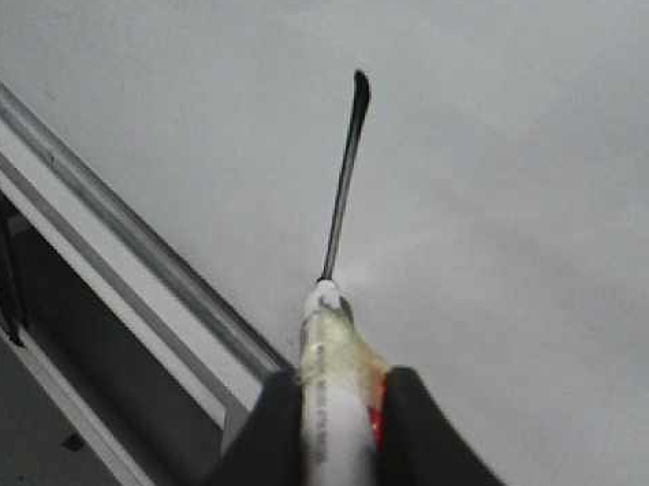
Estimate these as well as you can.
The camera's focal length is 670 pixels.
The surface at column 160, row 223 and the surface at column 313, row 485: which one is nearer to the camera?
The nearer one is the surface at column 313, row 485.
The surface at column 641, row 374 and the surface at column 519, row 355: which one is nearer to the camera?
The nearer one is the surface at column 641, row 374.
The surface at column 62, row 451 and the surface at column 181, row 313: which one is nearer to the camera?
The nearer one is the surface at column 181, row 313.
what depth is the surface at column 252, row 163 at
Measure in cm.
The camera is 22.0 centimeters from the surface at column 252, row 163.
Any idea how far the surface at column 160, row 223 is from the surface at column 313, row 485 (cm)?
Best guess: 19.9 centimeters.
